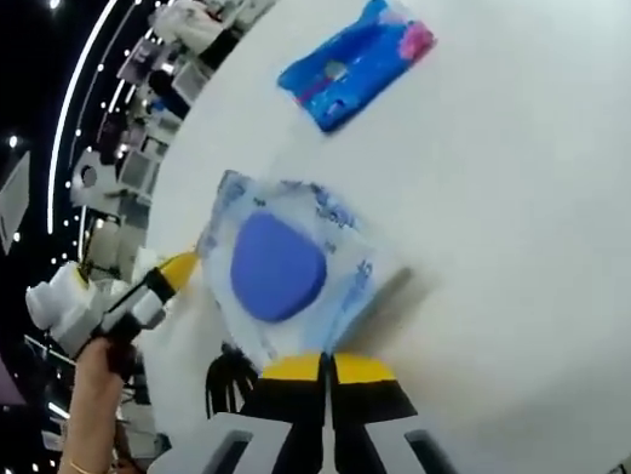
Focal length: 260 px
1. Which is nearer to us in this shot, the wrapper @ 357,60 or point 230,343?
the wrapper @ 357,60
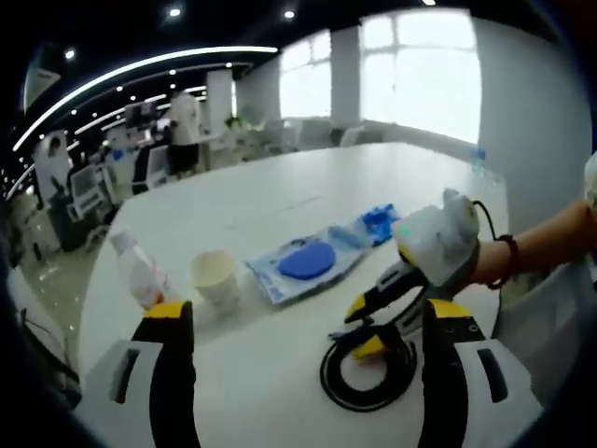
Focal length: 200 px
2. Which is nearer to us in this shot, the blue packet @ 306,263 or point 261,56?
the blue packet @ 306,263
